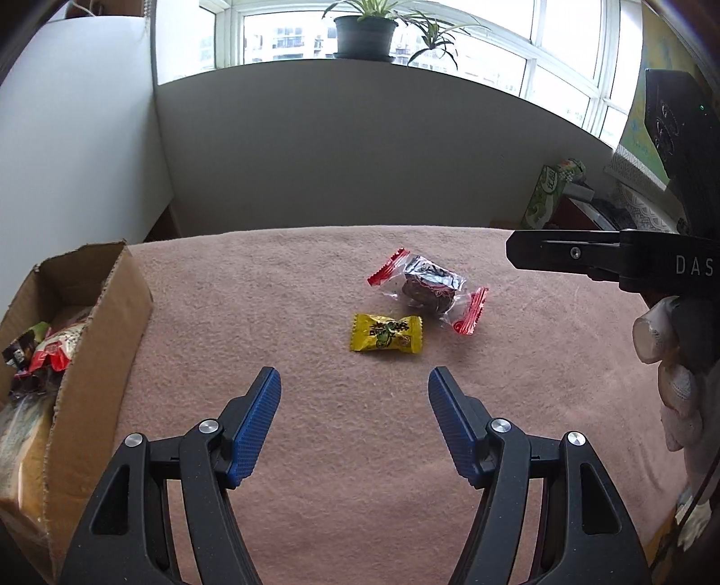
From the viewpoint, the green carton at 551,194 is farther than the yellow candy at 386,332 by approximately forty-nine centimetres.
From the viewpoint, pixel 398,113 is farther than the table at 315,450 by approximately forty-two centimetres.
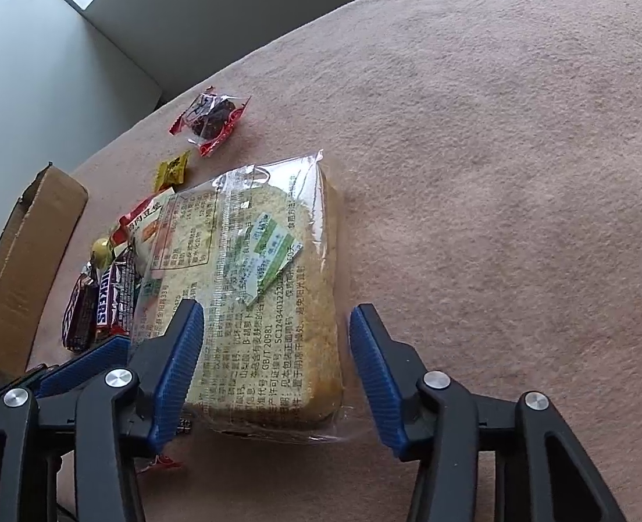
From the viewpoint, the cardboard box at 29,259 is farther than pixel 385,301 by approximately fifteen centimetres.
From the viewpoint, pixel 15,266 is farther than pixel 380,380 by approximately nineteen centimetres.
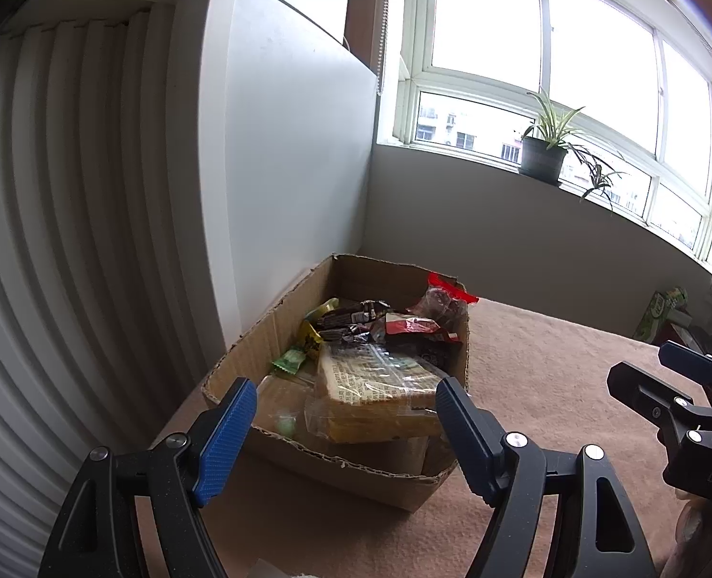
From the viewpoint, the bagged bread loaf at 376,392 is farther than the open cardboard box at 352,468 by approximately three centimetres.
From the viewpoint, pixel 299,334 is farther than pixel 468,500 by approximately fourteen centimetres.
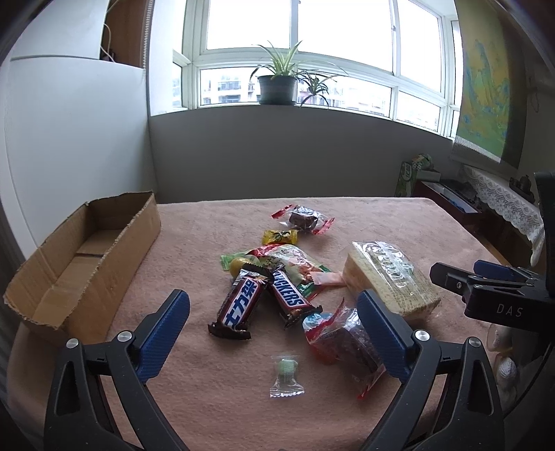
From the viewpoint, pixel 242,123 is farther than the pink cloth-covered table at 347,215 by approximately thirty-four centimetres.
